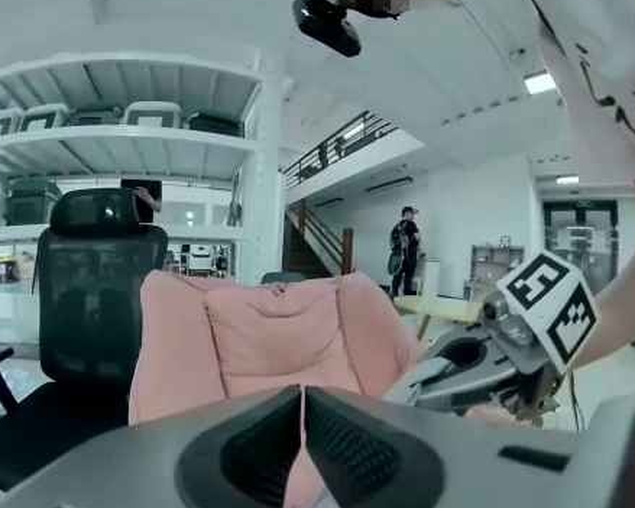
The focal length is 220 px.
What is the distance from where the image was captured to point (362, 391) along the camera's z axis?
0.495m

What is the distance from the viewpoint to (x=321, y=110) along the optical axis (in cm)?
703.1

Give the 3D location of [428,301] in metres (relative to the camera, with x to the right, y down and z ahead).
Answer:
(0.607, 0.249, 1.101)

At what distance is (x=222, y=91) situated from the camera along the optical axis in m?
1.039

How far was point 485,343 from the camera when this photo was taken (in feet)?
0.589

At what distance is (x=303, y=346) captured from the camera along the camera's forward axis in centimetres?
48.5

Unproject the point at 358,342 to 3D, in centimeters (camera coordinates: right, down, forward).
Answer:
(11.4, 24.1, 56.5)

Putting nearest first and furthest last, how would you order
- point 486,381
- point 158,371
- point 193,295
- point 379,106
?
point 486,381 < point 158,371 < point 193,295 < point 379,106

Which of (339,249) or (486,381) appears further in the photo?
(339,249)

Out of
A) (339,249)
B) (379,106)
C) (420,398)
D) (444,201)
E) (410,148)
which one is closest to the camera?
(420,398)

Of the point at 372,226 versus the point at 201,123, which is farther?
the point at 372,226

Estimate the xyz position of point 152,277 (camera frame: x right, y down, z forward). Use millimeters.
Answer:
(-325, 40, 359)

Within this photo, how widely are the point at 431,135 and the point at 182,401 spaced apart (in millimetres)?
3673

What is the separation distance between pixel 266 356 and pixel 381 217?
522.9 cm

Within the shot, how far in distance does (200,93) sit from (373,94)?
6.308 feet

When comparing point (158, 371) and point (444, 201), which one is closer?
point (158, 371)

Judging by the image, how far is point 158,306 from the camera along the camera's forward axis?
1.053 ft

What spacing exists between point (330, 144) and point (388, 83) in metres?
3.646

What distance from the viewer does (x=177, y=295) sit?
0.368m

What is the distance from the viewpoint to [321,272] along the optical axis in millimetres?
4811

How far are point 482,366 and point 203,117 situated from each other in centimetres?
133.8

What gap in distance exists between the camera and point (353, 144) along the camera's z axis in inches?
183.49

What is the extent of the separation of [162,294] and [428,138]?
352.9cm
